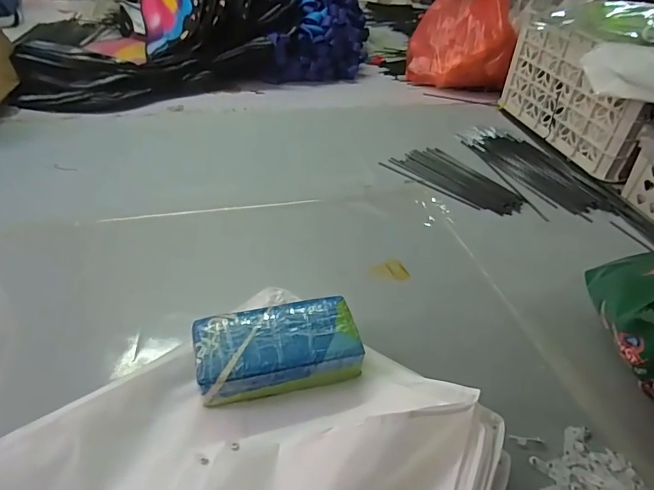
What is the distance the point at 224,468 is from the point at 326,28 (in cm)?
121.6

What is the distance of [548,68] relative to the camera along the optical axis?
115.9 centimetres

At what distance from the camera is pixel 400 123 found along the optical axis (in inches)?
47.05

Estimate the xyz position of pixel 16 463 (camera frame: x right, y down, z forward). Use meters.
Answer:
(-0.310, 0.218, 0.451)

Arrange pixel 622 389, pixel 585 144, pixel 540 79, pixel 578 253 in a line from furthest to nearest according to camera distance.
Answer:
1. pixel 540 79
2. pixel 585 144
3. pixel 578 253
4. pixel 622 389

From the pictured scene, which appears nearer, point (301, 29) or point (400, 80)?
point (301, 29)

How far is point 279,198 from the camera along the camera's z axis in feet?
2.89

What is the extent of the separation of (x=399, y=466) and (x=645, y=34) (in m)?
0.97

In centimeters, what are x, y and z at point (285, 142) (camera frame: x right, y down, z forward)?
(-9.6, -23.9, 104.9)

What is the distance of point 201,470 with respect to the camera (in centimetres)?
46.2

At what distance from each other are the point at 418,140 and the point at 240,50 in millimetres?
566

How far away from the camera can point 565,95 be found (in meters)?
1.11

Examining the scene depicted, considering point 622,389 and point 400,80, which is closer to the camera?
point 622,389

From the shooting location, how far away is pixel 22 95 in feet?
3.64

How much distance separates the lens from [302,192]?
89.4 cm

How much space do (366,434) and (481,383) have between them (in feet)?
0.72

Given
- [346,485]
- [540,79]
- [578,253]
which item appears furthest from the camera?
[540,79]

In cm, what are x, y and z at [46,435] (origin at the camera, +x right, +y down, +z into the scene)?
(-29.4, 20.0, 47.3)

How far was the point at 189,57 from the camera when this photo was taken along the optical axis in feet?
4.07

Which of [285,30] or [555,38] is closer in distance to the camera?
[555,38]

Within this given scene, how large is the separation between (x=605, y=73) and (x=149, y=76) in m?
1.06

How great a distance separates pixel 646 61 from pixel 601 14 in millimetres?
243

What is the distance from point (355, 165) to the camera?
1006 mm
